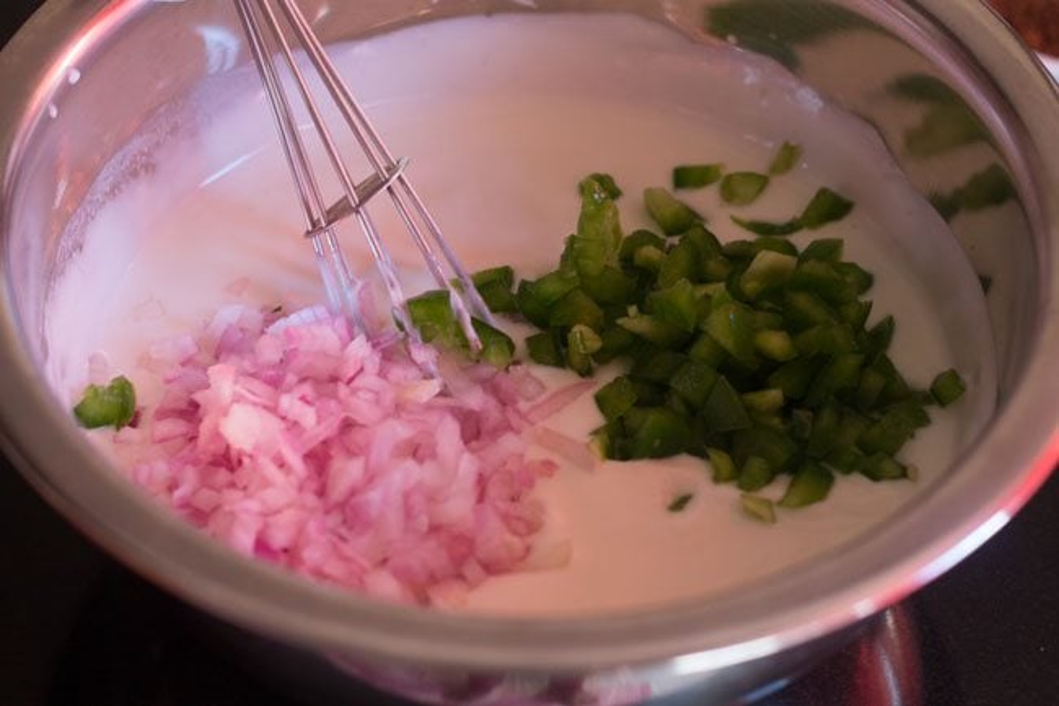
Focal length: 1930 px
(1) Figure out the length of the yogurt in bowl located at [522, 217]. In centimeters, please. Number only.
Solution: 16.0
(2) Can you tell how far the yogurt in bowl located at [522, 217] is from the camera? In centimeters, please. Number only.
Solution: 34.4
